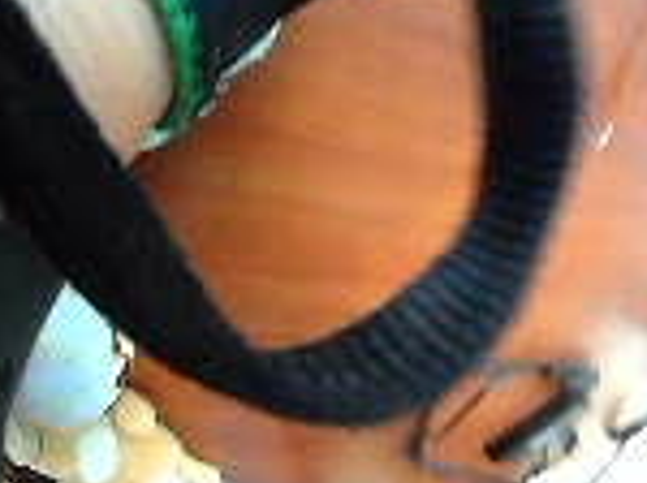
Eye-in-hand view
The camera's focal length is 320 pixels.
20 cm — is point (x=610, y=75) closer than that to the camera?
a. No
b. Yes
b.
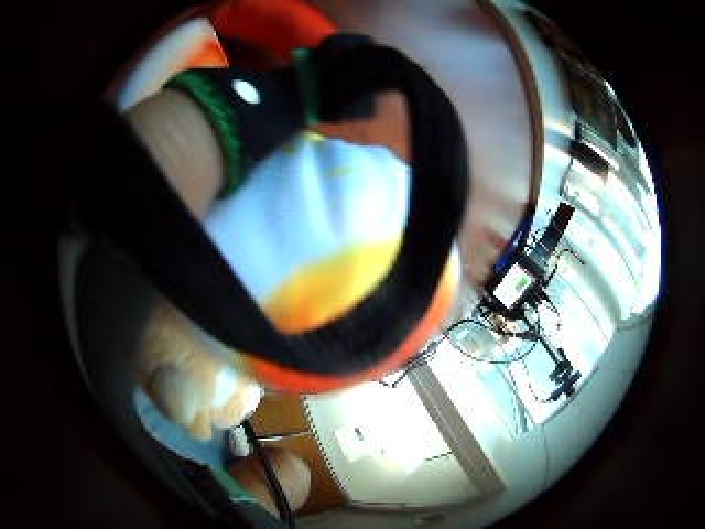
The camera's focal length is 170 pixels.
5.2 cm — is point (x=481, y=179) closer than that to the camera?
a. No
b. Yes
a.
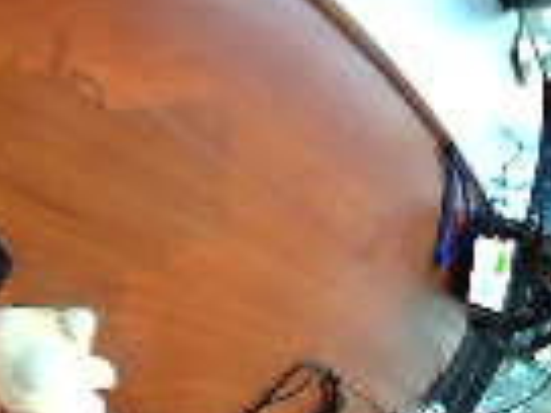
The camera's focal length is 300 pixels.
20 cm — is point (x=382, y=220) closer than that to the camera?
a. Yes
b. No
b.
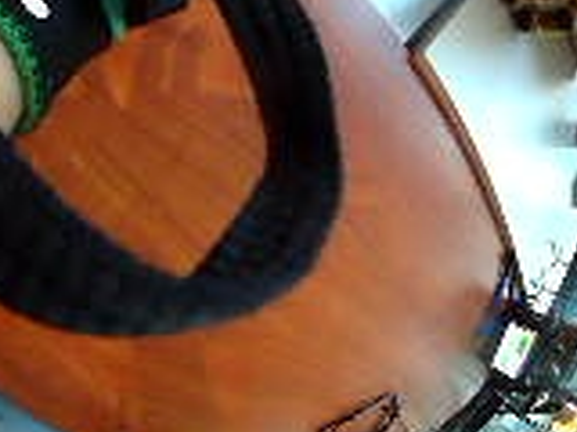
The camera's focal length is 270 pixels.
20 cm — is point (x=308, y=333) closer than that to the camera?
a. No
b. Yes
a.
